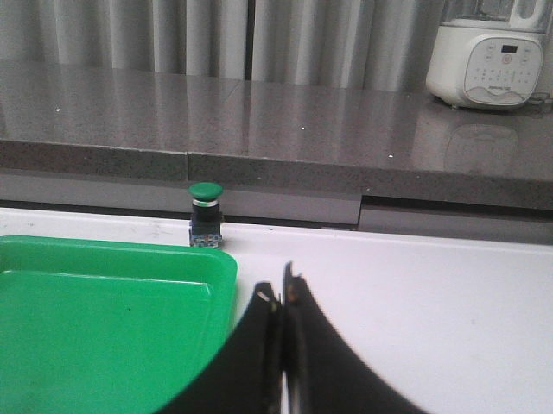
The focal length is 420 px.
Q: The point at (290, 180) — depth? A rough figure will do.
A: Maybe 54 cm.
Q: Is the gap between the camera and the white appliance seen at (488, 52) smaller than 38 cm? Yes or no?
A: No.
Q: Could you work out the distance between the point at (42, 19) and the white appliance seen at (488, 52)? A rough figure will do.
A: Best guess: 106 cm.
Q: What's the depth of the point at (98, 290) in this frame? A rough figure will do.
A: Close to 42 cm.
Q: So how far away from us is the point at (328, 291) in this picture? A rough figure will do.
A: Maybe 45 cm.
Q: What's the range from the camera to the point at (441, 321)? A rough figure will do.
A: It's about 41 cm away.
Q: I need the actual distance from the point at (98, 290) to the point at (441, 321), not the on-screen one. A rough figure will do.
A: ~34 cm
